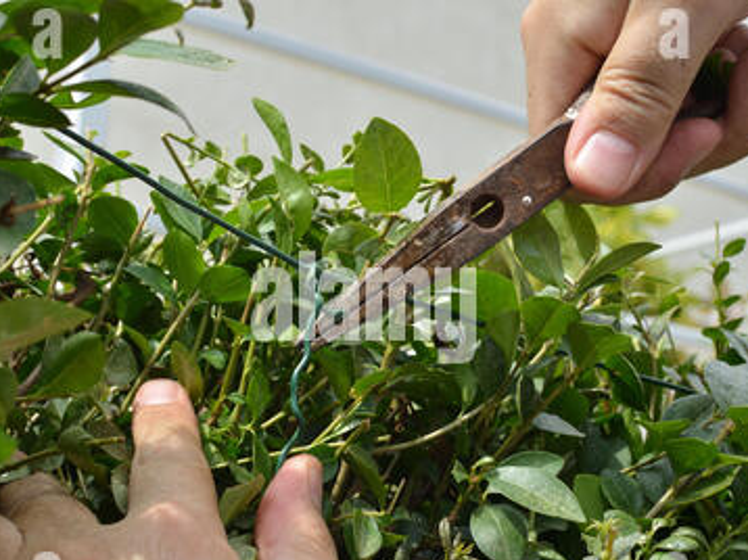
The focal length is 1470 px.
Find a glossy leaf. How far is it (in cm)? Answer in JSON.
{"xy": [24, 324], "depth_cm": 33.8}
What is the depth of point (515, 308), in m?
0.436
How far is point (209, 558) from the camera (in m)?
0.364
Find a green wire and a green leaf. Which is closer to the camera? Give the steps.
Green wire: pixel (297, 377), depth ≈ 41.7 cm
Green leaf: pixel (130, 92), depth ≈ 37.4 cm
Depths: 37.4 < 41.7
Answer: green leaf
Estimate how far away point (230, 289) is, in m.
0.436
